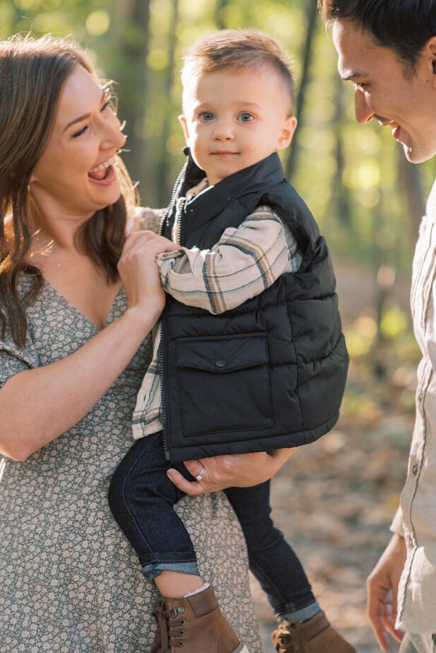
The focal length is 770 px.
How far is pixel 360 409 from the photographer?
807cm

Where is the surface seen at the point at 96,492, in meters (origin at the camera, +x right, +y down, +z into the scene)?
(-0.33, 0.45, 2.09)

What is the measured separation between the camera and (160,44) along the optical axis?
20.7 metres

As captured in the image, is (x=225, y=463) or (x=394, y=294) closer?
(x=225, y=463)

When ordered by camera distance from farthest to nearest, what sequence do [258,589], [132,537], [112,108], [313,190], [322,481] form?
1. [313,190]
2. [322,481]
3. [258,589]
4. [112,108]
5. [132,537]

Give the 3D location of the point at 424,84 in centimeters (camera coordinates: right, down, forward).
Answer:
(49, -58, 182)

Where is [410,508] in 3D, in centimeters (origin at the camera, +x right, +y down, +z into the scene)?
(47, 44, 187)

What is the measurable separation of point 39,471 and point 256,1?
43.1 ft

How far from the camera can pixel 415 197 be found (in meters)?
6.17

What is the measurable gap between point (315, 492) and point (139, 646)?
453cm

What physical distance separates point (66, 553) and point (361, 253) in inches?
793

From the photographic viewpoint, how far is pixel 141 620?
6.72 feet

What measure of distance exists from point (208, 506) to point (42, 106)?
4.15ft

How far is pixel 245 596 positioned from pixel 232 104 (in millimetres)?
1425

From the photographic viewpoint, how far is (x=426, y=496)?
1.82m

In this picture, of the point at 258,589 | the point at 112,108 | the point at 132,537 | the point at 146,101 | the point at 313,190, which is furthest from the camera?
the point at 313,190

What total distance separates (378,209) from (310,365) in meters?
9.90

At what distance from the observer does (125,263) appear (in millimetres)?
2217

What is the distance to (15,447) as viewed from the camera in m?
2.01

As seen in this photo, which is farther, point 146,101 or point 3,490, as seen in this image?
point 146,101

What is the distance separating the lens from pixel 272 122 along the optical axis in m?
2.25

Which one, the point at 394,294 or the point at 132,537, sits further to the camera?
the point at 394,294

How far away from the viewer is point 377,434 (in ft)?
23.8
